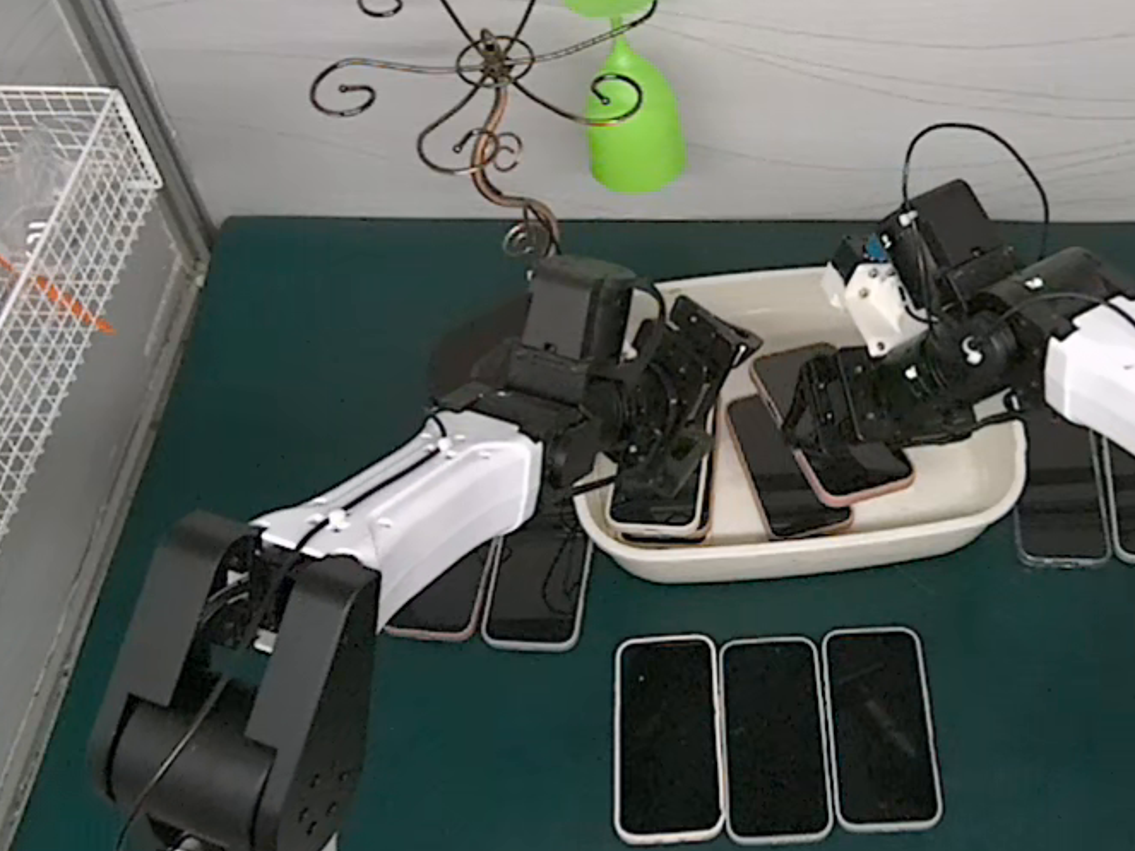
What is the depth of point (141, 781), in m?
0.499
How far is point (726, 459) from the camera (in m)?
1.067
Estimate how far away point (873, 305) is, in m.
0.857
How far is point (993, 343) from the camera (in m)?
0.670
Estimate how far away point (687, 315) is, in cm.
87.7
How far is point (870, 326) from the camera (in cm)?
83.5
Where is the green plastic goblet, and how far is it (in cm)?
(635, 139), 101.5 cm
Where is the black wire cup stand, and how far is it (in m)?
(468, 134), 0.843 m
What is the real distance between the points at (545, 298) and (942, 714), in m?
0.428
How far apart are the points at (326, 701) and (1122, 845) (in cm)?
60.6
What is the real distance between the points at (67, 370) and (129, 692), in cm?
28.4
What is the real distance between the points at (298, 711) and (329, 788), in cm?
4.1
